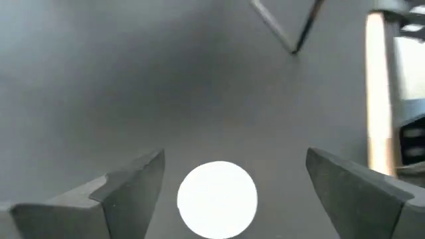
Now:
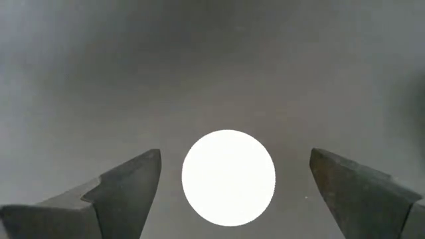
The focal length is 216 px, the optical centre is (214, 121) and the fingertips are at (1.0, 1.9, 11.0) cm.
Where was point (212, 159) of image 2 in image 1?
[205, 183]
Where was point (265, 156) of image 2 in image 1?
[249, 181]
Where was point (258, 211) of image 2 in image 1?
[242, 226]
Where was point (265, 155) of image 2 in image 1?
[249, 180]
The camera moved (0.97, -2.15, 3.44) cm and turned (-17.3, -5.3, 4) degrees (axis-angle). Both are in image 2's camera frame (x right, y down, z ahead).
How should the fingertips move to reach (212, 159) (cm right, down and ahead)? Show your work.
Match in image 1: (205, 183)
Lens distortion: small
Corrected for the turn = (205, 183) rotated by (17.3, 5.3, -4) degrees = (227, 116)
Parallax in y = 116 − 159 = -43 px
Pixels from centre = 116 − 121 = -5 px
Depth = (focal length × move down − pixels from centre × move ahead) ÷ parallax = (216 × (-2.15) − (-5) × 3.44) ÷ (-43) = (-464.4 − (-17.2)) ÷ (-43) = -447.2 ÷ (-43) = 10.4 cm
Right of the camera = (x − centre x) × depth ÷ focal length = (212 − 214) × 10.4 ÷ 216 = -0.1 cm
Down from the camera = (y − centre y) × depth ÷ focal length = (159 − 121) × 10.4 ÷ 216 = 1.8 cm
From the fingertips = (right, down, depth) − fingertips = (-0.1, 1.8, 10.4) − (1.0, 1.9, 11.0) = (-1.1, -0.1, -0.6) cm
Between the fingers? yes
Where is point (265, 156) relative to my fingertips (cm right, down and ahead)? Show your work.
Match in image 1: (249, 181)
Lens distortion: small
Corrected for the turn = (249, 181) rotated by (17.3, 5.3, -4) degrees = (270, 112)
Parallax in y = 112 − 156 = -44 px
Pixels from centre = 112 − 121 = -9 px
Depth = (focal length × move down − pixels from centre × move ahead) ÷ parallax = (216 × (-2.15) − (-9) × 3.44) ÷ (-44) = (-464.4 − (-30.96)) ÷ (-44) = -433.44 ÷ (-44) = 9.9 cm
Right of the camera = (x − centre x) × depth ÷ focal length = (265 − 214) × 9.9 ÷ 216 = 2.3 cm
Down from the camera = (y − centre y) × depth ÷ focal length = (156 − 121) × 9.9 ÷ 216 = 1.6 cm
From the fingertips = (right, down, depth) − fingertips = (2.3, 1.6, 9.9) − (1.0, 1.9, 11.0) = (1.3, -0.3, -1.1) cm
Between the fingers? yes
